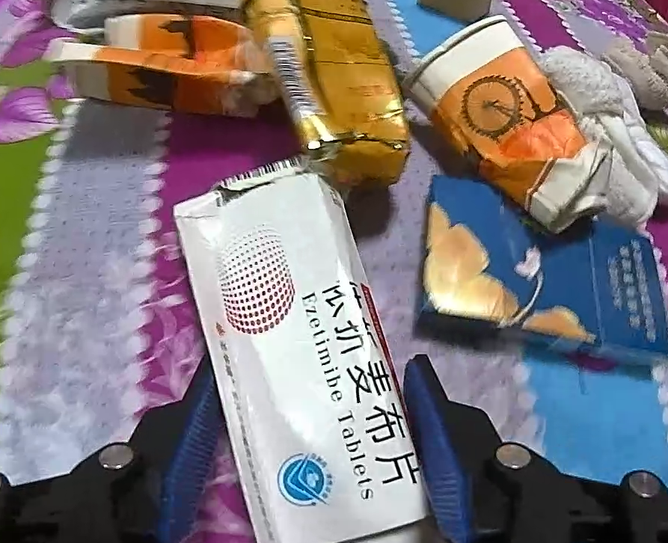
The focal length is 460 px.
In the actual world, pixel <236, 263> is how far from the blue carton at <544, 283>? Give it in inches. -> Around 3.9 inches, point to point.
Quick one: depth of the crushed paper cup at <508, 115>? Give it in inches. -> It's roughly 6.0 inches from the lens.
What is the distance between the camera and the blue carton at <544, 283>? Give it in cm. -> I'd say 14.2 centimeters.
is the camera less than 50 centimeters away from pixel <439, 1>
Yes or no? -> Yes.
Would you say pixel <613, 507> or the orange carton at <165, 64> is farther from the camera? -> The orange carton at <165, 64> is farther.
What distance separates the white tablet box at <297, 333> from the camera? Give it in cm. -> The depth is 11.2 centimeters.
